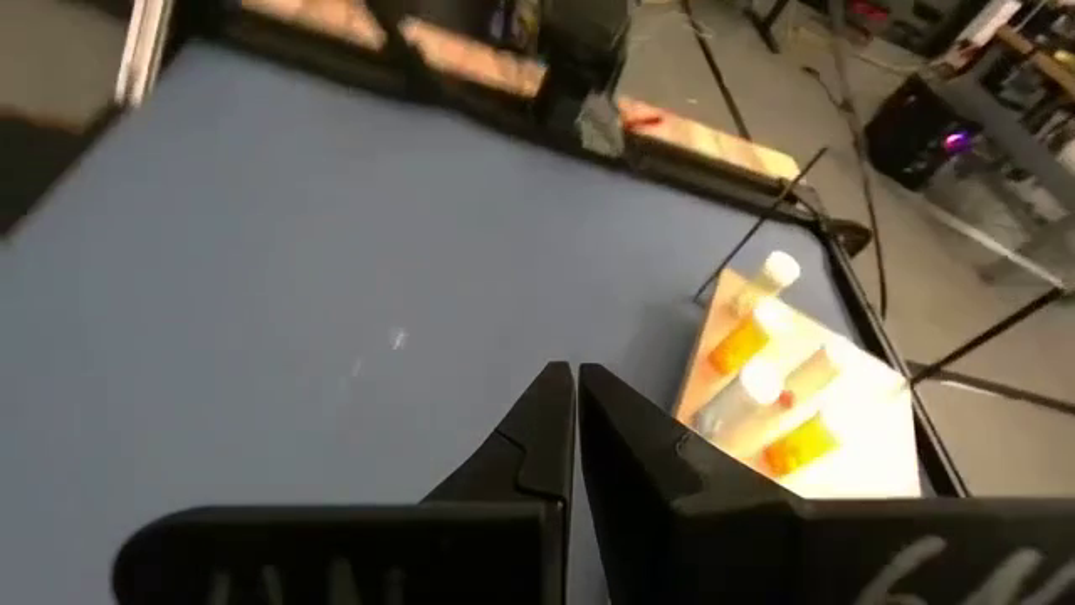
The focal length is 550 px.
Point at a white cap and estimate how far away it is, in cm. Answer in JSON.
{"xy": [760, 377], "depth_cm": 32.5}
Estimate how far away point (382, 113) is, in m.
0.532
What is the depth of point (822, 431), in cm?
33.2
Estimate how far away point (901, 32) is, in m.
4.081
